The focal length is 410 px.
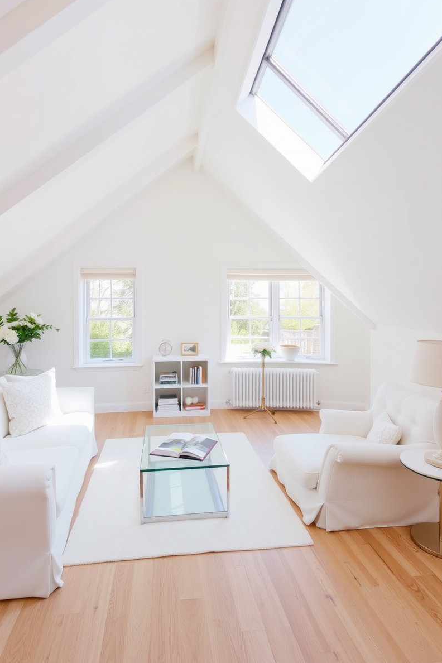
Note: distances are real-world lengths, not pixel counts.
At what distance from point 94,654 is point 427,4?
116 inches

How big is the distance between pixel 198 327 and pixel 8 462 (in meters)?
3.31

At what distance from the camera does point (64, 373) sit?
519cm

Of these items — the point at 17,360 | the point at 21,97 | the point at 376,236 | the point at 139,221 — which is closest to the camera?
the point at 21,97

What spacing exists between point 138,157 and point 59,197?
0.99 meters

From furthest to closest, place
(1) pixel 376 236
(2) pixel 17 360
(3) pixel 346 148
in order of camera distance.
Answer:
1. (2) pixel 17 360
2. (1) pixel 376 236
3. (3) pixel 346 148

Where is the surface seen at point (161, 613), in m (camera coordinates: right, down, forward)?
(-0.30, 1.38, 2.05)

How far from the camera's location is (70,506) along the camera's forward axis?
270cm

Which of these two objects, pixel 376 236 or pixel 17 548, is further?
pixel 376 236

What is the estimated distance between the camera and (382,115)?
1953 millimetres

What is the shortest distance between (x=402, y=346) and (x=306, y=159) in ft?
6.61

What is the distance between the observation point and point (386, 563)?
2453mm

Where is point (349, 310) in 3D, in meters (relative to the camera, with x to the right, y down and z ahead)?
(1.65, -0.28, 5.36)

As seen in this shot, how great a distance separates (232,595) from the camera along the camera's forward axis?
219cm

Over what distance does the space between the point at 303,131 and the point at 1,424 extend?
10.3 feet

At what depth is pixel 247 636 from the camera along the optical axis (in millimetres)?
1924

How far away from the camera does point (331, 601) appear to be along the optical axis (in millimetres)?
2154

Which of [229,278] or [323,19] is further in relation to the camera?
[229,278]

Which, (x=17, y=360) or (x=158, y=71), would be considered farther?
(x=17, y=360)

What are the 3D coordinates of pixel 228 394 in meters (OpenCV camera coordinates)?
(0.09, 0.84, 5.59)

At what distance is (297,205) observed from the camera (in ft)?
12.0

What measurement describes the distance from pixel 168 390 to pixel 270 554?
316cm

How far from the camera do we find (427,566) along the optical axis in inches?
96.0
